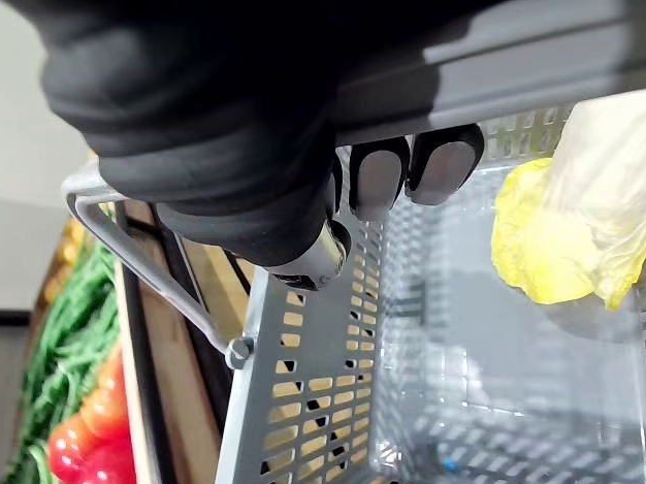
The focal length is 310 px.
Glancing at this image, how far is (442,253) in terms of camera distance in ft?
1.02

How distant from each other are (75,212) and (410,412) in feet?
0.96

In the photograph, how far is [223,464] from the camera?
0.522 feet

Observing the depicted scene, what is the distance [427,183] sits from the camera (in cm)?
9.6

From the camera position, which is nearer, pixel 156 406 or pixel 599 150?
pixel 599 150

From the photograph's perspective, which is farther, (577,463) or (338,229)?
(577,463)

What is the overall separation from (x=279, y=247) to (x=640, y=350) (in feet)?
0.97

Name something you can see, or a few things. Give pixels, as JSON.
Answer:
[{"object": "yellow vegetable", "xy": [573, 220]}]

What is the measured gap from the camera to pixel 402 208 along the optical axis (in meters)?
0.36

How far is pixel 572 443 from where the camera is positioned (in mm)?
225

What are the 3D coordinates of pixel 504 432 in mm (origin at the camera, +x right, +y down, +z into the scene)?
(145, 153, 245)

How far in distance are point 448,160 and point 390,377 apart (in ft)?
0.86

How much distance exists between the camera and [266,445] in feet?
0.60

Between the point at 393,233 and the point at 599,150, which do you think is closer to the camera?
the point at 599,150

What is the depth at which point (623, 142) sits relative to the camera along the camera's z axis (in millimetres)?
160

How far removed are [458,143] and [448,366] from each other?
9.94 inches

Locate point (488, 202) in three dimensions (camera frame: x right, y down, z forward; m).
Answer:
(0.164, -0.039, 0.311)

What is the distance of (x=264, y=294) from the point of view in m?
0.19
